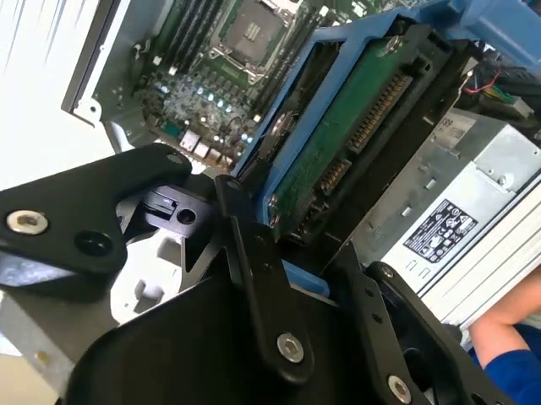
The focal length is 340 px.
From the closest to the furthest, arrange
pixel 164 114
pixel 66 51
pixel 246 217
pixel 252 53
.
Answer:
pixel 246 217 < pixel 66 51 < pixel 252 53 < pixel 164 114

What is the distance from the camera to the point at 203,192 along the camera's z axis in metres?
0.113

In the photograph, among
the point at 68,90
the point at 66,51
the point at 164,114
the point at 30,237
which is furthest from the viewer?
the point at 164,114

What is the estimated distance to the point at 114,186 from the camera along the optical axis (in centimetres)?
8.6

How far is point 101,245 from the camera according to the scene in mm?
71

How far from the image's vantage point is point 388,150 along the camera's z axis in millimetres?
105

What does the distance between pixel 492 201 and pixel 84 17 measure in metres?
0.411

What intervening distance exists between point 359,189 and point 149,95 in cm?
39.1

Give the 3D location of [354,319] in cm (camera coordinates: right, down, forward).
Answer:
(2.3, 3.2, 8.8)

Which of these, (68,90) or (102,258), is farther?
(68,90)

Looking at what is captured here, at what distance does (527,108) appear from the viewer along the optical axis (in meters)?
0.361

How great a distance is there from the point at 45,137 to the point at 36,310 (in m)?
0.405

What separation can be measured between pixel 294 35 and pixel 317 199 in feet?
1.151

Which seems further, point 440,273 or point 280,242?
point 440,273

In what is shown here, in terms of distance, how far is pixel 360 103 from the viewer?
0.107 metres

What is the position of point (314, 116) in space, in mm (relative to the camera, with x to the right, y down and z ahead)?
(17, -32, 129)

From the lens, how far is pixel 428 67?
0.317ft

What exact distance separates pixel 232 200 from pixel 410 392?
0.232 feet

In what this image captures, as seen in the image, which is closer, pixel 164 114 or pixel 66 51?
pixel 66 51

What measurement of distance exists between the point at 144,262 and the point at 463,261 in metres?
0.468

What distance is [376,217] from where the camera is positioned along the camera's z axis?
0.413 m

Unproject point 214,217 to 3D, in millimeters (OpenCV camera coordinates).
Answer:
(-18, 5, 108)

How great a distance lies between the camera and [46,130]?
379mm
